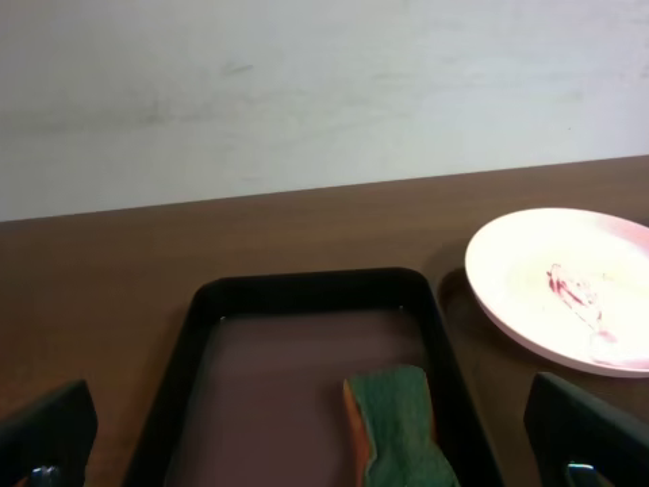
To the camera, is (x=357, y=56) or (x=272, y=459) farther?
(x=357, y=56)

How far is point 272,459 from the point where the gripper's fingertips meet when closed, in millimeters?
196

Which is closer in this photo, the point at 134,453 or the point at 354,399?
the point at 134,453

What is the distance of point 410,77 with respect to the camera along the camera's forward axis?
0.57m

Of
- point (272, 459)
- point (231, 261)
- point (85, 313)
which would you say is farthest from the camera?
point (231, 261)

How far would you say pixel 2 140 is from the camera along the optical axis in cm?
56.0

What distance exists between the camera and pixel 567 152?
0.65 m

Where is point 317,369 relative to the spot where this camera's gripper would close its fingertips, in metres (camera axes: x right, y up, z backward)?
(-0.002, -0.060, -0.229)

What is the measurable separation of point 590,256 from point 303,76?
0.38 meters

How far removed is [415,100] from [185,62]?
299 mm

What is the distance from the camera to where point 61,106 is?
547 millimetres

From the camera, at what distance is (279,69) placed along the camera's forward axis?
1.813 ft

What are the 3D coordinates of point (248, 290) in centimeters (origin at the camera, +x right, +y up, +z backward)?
(-6.5, -4.0, -37.3)

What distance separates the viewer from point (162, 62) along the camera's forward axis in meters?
0.54

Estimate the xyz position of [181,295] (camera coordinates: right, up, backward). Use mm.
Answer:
(-139, -51, -426)

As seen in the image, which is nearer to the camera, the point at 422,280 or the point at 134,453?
the point at 134,453

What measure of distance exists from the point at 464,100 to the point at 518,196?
0.485ft

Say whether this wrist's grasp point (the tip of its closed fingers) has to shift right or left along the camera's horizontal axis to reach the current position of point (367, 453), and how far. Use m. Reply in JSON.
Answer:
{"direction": "right", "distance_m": 0.026}

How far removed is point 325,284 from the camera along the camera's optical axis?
0.37 metres

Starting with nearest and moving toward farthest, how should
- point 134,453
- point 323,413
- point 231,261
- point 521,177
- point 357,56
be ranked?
point 134,453 → point 323,413 → point 231,261 → point 357,56 → point 521,177

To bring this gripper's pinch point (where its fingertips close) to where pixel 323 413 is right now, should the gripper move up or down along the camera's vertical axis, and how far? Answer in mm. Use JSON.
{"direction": "down", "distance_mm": 79}

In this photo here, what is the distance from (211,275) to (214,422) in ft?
0.63

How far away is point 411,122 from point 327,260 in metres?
0.26

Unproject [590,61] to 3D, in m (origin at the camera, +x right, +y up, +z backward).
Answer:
(0.353, 0.242, -0.586)

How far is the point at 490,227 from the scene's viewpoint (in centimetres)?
40.9

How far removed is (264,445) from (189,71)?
45.4 cm

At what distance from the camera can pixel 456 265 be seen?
0.44m
